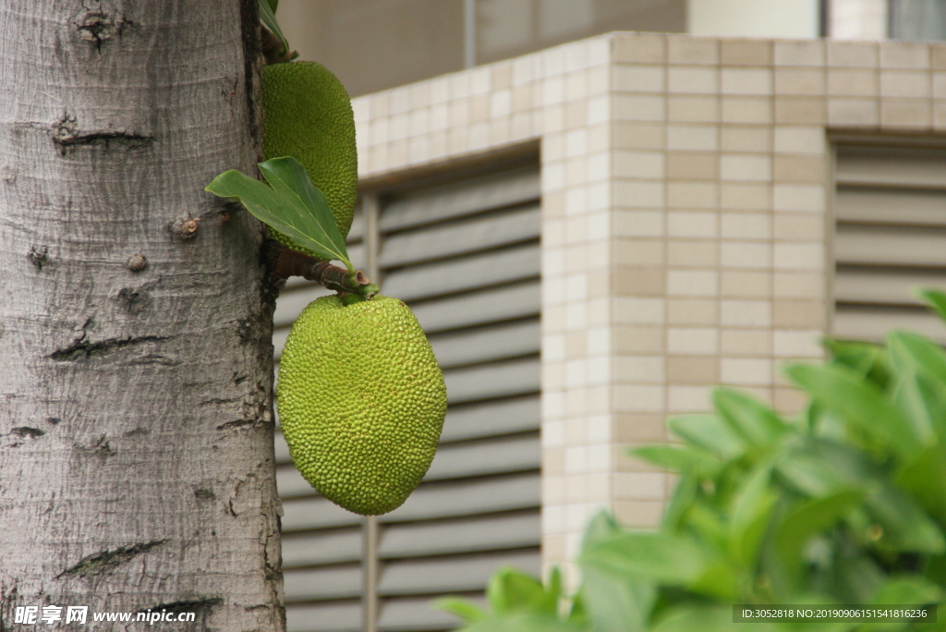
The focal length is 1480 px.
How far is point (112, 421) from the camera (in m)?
1.36
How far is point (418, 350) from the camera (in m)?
1.56
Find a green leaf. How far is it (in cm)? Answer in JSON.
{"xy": [286, 206], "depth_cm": 146.9}
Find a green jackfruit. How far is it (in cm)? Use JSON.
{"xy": [361, 401], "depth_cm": 154.6}
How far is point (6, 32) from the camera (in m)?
1.40
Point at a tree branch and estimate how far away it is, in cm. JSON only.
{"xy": [320, 273], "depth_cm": 153.7}
